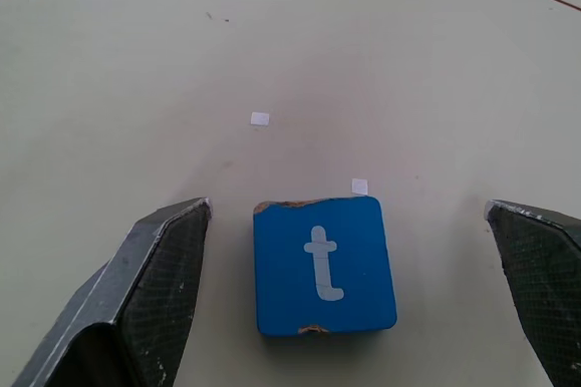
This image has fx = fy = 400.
Q: Is the blue block at (323, 276)'s width under 0.64 inches? Answer yes or no.
A: no
Q: Please tell me the depth of the blue block at (323, 276) as seen from the camera. [inches] Don't use digits.
A: four inches
